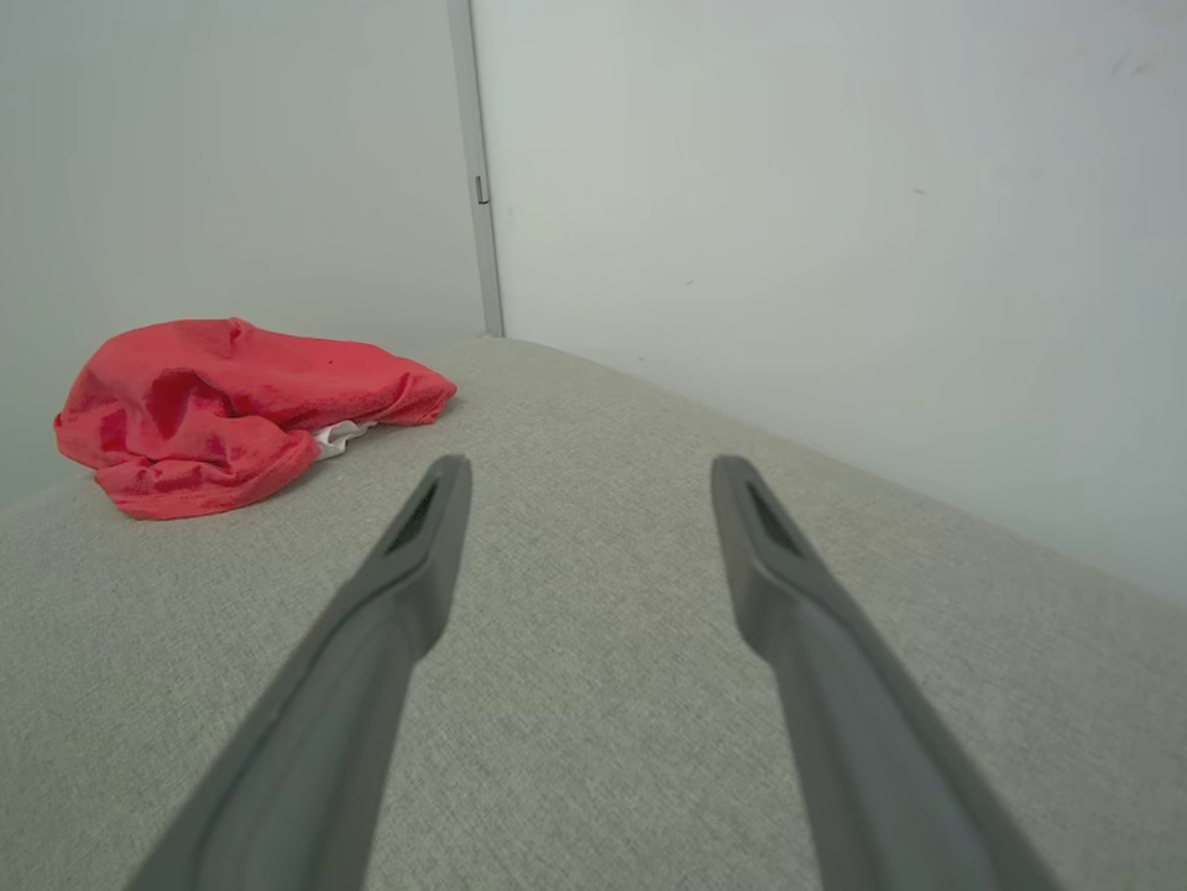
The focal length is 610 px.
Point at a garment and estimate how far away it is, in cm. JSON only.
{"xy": [208, 397], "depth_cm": 38.6}
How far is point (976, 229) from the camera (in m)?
0.445
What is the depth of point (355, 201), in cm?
72.9
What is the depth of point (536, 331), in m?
0.884
